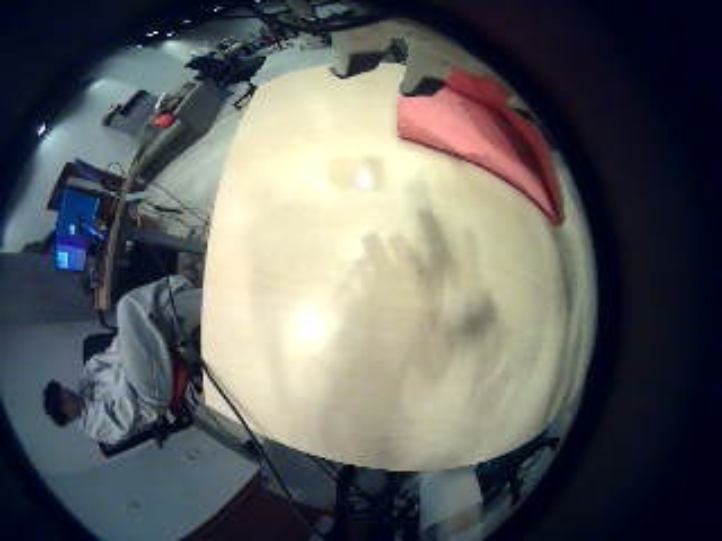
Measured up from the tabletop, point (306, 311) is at 0.000m.
